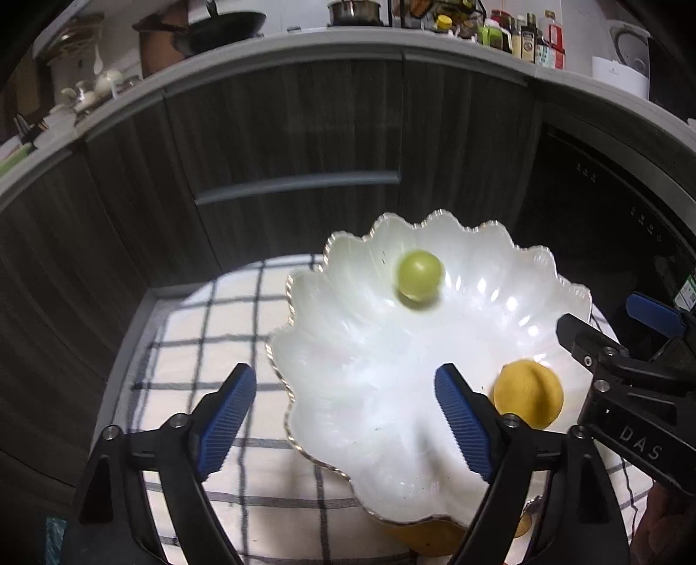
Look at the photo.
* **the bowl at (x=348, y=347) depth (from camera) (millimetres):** 232
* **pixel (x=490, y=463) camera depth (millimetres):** 57
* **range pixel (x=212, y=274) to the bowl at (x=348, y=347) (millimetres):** 818
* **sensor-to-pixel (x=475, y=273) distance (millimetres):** 273
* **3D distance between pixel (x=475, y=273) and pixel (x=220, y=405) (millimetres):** 278
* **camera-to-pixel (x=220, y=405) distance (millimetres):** 78
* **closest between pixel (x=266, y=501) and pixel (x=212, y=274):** pixel (x=266, y=501)
